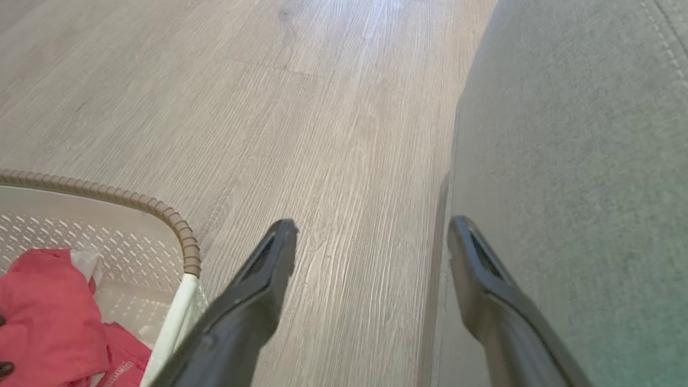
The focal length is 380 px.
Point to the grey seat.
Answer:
(644,159)

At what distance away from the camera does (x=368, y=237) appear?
45.5cm

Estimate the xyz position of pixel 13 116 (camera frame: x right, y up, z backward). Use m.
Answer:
(-0.452, 0.106, -0.529)

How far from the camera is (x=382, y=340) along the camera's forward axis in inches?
15.40

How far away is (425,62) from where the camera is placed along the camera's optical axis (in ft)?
2.14

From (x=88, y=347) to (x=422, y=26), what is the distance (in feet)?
2.30

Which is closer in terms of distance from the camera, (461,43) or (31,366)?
(31,366)

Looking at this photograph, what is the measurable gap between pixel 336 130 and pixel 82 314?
35.8cm

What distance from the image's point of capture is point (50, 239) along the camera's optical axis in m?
0.33

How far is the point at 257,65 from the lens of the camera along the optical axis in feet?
2.03

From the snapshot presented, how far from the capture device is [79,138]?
1.681 ft

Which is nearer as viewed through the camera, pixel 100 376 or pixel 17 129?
pixel 100 376

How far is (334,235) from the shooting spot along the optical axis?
455 millimetres

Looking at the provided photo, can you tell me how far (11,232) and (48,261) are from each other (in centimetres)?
3.8

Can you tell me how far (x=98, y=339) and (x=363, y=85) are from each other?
46.9 centimetres

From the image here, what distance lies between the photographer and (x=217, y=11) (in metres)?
0.70

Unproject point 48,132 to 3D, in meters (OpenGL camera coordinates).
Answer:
(-0.392, 0.081, -0.515)
